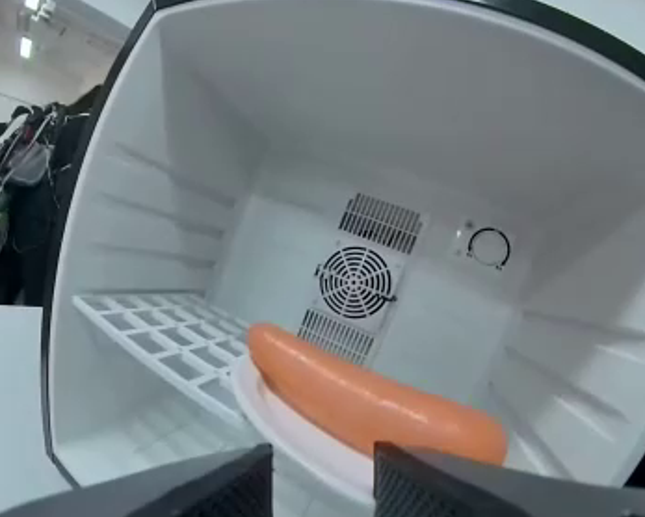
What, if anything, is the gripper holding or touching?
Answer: A white plate
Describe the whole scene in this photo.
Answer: The camera looks into the white interior of a small fridge, with a vented fan on its back wall and a white grid shelf on the left. In front, an orange sausage-shaped item sits on a white plate near the dark gripper fingers. Outside the fridge, at the left, there is a white surface and some dark, cluttered equipment.
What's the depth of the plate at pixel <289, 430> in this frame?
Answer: 5 inches
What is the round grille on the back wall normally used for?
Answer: It covers a fan and lets air flow through while keeping things away from the blades.
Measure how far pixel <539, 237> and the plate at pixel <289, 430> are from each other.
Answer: 12 inches
